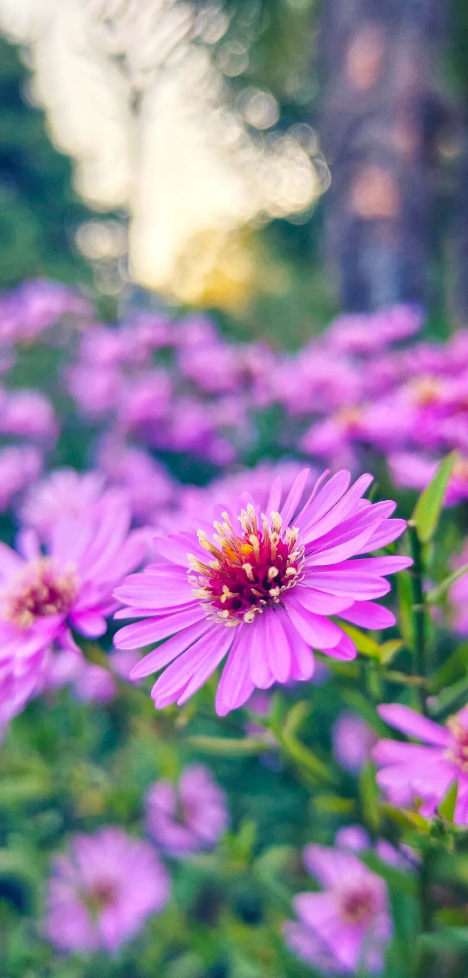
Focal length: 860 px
### What's the range from the camera to the flower disc florets at (246, 566)?
Approx. 0.105 metres

### At what distance from the camera does the pink petal at (156, 628) appear?
Approx. 0.096 metres

### How far back from the lens is the green stem at (424, 709)?
Approx. 0.109 metres

### Let me know the depth of the green leaf at (433, 500).
Approx. 0.106 metres

### Can you tell how far the magenta flower petal at (171, 648) is from the camera?
Approx. 0.096 metres

### What is the distance between the camera and the pink aster flower at (261, 592)?
Approx. 0.103 metres

